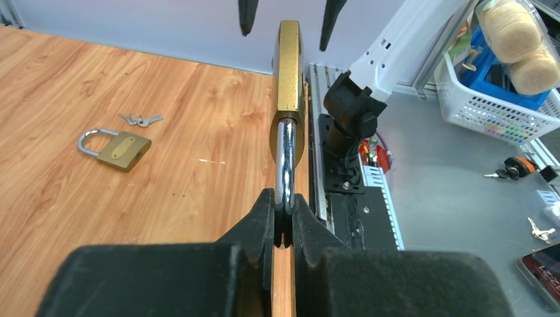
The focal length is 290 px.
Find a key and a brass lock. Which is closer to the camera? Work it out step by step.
Key: at (146, 121), depth ≈ 50.1 cm
Brass lock: at (127, 148), depth ≈ 43.8 cm
Depths: 43.8 < 50.1
Closer: brass lock
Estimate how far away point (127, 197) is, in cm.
40.1
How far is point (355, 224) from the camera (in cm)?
44.1
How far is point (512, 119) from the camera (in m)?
0.607
